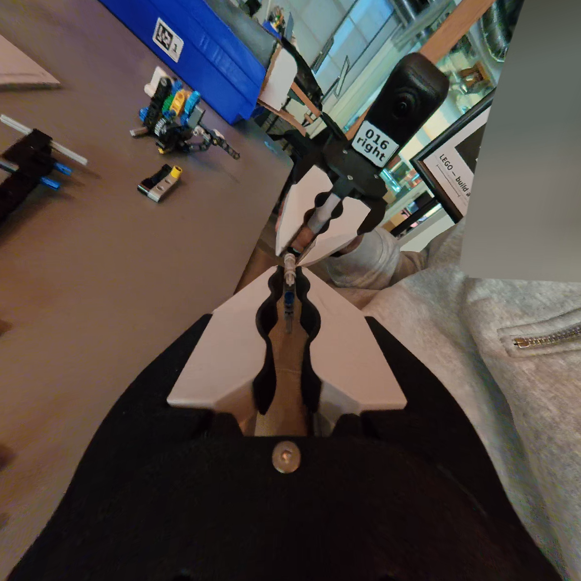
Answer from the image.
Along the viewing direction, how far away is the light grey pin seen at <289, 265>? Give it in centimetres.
14.7
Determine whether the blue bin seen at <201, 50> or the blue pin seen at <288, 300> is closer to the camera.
blue pin
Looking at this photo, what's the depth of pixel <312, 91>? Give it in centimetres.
140.4
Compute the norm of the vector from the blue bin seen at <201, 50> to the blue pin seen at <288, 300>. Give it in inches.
18.2
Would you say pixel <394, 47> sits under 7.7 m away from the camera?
Yes.
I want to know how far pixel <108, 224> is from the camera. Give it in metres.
0.160
